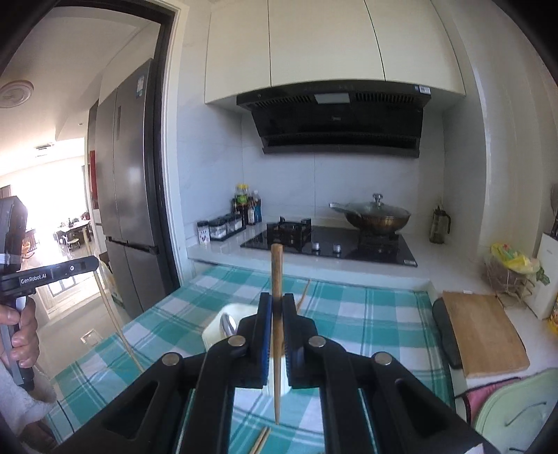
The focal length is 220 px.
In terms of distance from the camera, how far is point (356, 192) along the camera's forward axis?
112.4 centimetres

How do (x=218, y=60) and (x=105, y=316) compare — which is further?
(x=105, y=316)

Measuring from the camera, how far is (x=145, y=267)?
1078 millimetres

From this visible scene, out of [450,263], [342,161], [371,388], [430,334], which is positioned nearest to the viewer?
[371,388]

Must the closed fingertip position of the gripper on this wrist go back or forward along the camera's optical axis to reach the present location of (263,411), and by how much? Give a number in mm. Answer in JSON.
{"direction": "forward", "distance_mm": 166}

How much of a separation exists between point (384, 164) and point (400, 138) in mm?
198

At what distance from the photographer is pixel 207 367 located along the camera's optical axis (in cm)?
6.0

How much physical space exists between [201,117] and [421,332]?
124.4 cm

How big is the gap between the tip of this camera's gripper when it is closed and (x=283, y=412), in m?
0.314

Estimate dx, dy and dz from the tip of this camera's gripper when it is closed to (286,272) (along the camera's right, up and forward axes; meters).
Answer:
(0.038, -0.077, 0.646)

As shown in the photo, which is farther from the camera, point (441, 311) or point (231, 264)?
point (231, 264)

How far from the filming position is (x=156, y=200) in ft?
2.788

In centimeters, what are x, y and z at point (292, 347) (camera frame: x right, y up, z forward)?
(0.6, -4.0, 7.5)

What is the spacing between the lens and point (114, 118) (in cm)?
88.4

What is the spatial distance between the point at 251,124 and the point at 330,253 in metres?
0.970

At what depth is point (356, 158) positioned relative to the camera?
1065mm

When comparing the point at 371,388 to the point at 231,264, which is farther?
the point at 231,264

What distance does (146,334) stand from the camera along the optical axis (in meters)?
0.471

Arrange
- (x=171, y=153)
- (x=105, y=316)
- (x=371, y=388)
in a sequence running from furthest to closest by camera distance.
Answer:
(x=105, y=316) > (x=171, y=153) > (x=371, y=388)

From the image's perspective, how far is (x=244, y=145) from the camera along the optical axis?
1.284 m

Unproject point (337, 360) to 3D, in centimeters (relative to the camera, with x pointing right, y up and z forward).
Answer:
(2.1, -4.1, 6.4)

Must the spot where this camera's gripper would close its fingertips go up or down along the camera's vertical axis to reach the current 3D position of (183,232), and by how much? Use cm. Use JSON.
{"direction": "up", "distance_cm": 8.0}

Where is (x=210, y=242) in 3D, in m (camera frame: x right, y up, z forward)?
(-0.320, -0.003, 1.019)

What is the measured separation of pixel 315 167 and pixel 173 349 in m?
1.116

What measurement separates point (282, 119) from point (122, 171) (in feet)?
3.053

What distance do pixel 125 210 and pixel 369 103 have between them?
55.74 inches

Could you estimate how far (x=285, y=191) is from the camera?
1283 mm
